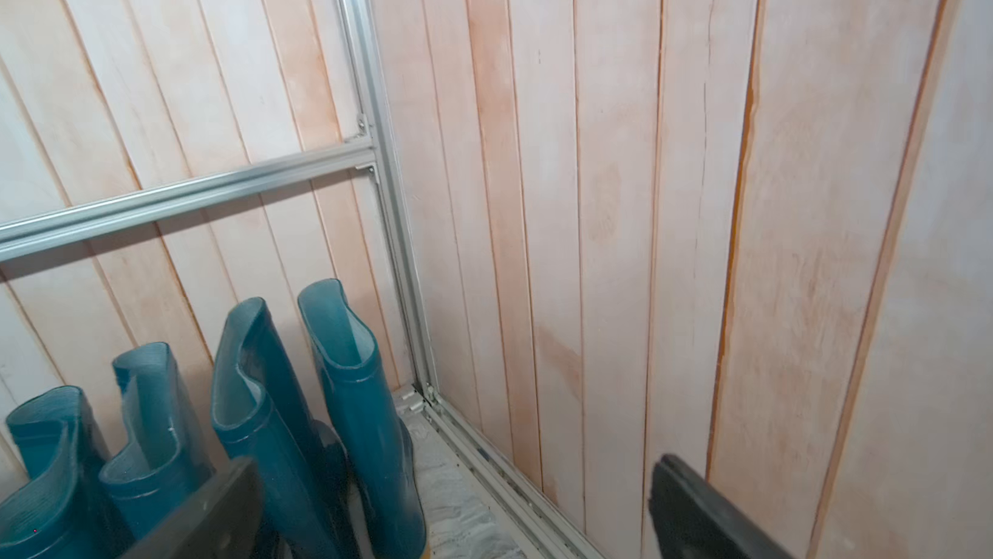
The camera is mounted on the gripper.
the dark teal boot seen at (361, 409) range from camera = 31 cm
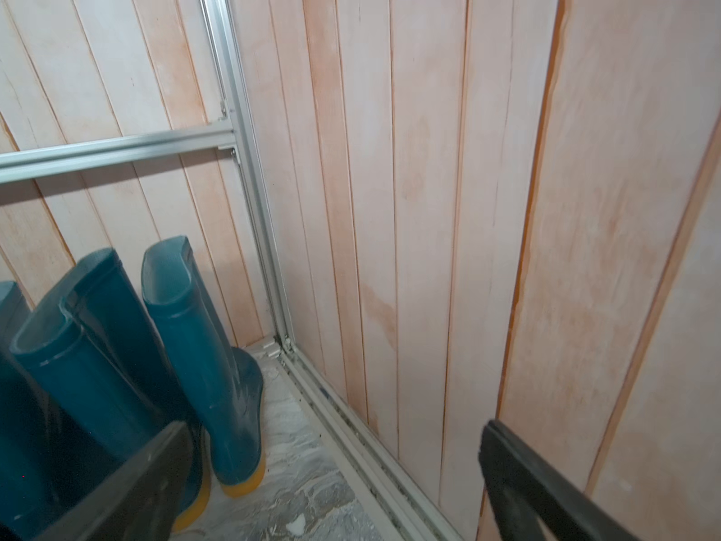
the dark teal boot seen at (217, 370) range from camera = 28 cm
